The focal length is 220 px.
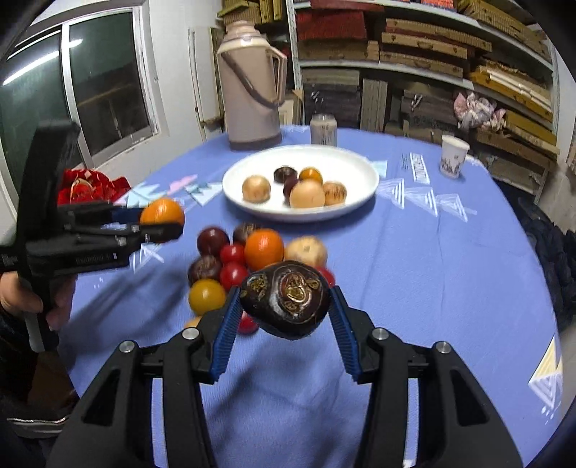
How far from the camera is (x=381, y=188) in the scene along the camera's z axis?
1.178ft

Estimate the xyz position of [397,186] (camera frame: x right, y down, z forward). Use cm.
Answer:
(20.9, -9.4, 36.4)

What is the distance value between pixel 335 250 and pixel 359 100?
1337 mm

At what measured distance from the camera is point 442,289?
192 mm

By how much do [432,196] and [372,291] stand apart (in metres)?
0.253

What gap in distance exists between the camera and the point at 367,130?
128.2cm

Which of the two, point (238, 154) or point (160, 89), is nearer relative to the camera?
point (238, 154)

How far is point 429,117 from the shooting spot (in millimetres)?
984

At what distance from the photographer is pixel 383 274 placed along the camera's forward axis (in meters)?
0.222

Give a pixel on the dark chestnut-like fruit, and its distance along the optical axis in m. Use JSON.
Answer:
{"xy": [285, 299], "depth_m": 0.104}

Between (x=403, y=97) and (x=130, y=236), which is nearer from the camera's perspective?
(x=130, y=236)

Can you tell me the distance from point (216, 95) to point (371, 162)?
155.7cm

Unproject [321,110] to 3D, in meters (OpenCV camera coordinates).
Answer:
(0.254, -0.862, 1.322)

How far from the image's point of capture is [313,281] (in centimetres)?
11.2

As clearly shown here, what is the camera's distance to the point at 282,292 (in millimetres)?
106

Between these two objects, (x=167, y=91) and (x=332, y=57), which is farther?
(x=167, y=91)

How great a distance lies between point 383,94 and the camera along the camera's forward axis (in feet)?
3.512

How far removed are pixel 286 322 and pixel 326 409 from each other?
0.097 m
